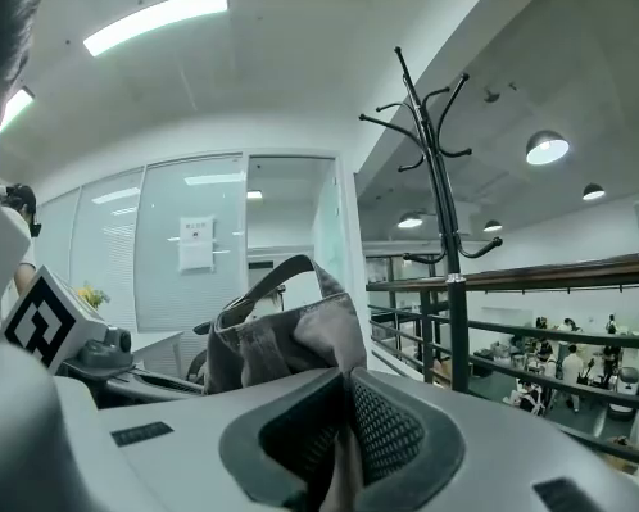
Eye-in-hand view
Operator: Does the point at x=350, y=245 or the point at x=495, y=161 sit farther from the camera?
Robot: The point at x=495, y=161.
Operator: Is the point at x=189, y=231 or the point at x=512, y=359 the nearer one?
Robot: The point at x=189, y=231.
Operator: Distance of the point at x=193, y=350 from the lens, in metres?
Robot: About 1.49 meters.
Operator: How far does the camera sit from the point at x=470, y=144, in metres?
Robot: About 2.56 meters.
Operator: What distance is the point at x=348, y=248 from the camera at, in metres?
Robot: About 1.81 meters.
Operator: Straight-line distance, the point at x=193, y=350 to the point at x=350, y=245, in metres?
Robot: About 1.74 meters.
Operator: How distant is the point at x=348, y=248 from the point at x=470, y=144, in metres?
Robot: About 3.09 meters.
